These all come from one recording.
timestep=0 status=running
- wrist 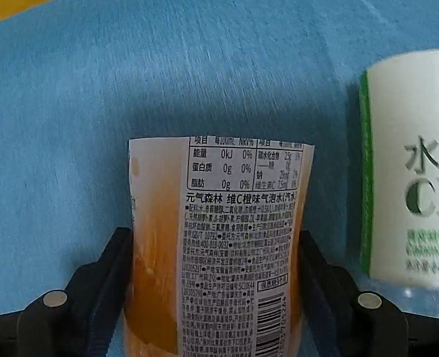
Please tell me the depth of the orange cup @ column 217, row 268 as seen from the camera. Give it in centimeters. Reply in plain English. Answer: That's 7.9 centimetres.
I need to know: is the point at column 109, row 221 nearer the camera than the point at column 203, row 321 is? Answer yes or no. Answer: no
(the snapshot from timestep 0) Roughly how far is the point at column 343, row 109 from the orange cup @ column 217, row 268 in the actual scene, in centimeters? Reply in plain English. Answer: 10.6 centimetres or so.
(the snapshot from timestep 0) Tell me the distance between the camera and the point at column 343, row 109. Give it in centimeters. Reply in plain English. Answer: 14.8 centimetres from the camera.
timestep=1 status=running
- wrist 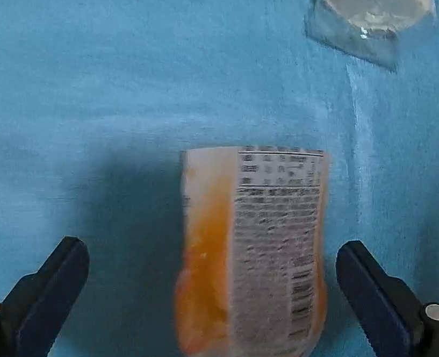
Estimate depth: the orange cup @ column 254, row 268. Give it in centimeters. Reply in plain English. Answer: Approximately 10.2 centimetres.
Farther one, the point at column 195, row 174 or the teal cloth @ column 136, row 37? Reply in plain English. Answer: The more distant is the teal cloth @ column 136, row 37.
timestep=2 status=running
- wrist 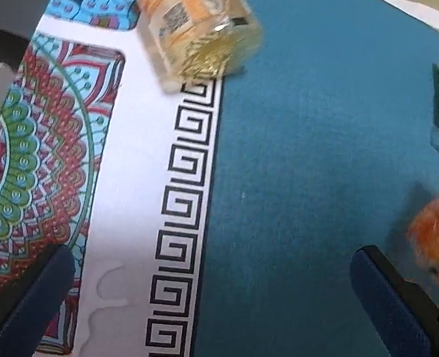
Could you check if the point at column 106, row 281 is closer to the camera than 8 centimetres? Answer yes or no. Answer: no
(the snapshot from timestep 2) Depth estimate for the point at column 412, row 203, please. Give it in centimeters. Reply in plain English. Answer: I'd estimate 23.8 centimetres.
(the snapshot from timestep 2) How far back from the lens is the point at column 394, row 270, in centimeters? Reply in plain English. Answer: It's about 9.2 centimetres away.
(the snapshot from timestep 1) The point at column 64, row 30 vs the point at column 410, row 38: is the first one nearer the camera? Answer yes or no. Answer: yes
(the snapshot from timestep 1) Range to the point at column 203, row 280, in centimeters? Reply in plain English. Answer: The point at column 203, row 280 sits about 10.8 centimetres away.
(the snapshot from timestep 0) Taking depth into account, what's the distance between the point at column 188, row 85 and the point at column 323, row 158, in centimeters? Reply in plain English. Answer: It comes to 7.0 centimetres.
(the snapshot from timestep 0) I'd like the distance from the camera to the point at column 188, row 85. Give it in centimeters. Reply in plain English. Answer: It's roughly 14.3 centimetres from the lens.
